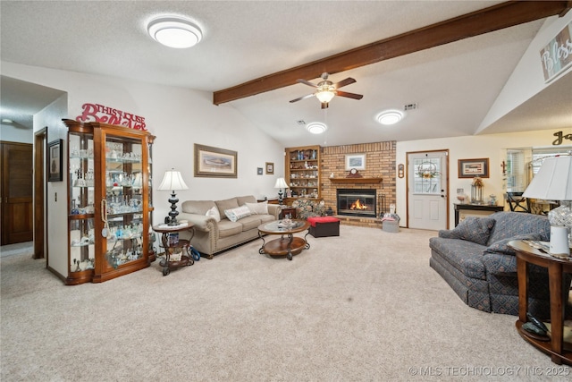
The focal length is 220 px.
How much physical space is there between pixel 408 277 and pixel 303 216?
378 cm

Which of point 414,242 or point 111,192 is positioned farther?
point 414,242

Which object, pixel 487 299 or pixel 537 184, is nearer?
pixel 537 184

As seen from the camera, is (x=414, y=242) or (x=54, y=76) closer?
(x=54, y=76)

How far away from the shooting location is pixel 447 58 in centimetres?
327

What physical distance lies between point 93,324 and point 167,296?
62cm

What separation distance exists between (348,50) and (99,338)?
13.6ft

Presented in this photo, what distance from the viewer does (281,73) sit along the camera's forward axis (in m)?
3.69

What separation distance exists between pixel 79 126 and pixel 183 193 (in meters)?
1.86

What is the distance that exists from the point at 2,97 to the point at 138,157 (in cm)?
180

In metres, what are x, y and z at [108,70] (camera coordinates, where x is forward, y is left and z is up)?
(2.98, 2.40, 1.63)

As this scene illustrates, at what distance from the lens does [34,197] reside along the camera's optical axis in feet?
12.0

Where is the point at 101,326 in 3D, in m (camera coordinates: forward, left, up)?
(1.92, 1.60, -1.18)

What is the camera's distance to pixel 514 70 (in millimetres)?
3373

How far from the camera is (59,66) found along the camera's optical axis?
8.93 feet

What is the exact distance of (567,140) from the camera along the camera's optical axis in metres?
4.57

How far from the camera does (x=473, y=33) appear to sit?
248 centimetres

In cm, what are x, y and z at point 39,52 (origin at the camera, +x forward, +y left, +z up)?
(239, 267, 150)

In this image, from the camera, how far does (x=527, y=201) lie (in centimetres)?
482

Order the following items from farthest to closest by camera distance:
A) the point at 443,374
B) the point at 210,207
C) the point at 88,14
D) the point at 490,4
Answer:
the point at 210,207
the point at 490,4
the point at 88,14
the point at 443,374

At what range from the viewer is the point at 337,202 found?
22.9 feet

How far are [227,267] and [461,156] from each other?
596cm

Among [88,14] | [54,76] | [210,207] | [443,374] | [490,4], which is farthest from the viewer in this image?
[210,207]
